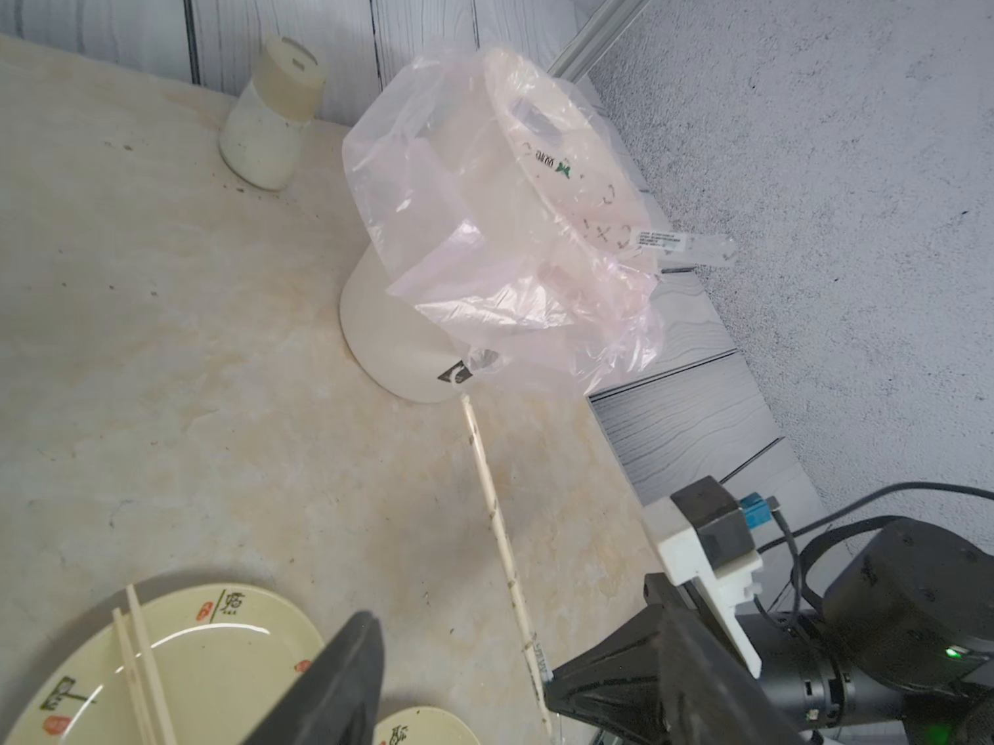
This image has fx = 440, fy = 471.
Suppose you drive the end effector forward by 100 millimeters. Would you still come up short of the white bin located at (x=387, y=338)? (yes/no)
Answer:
Yes.
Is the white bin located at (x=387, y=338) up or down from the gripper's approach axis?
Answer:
Down.
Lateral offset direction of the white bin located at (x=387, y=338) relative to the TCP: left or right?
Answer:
Left.
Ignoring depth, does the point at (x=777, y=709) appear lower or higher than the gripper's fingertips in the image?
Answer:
Lower.
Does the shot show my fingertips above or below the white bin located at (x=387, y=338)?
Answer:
Below.
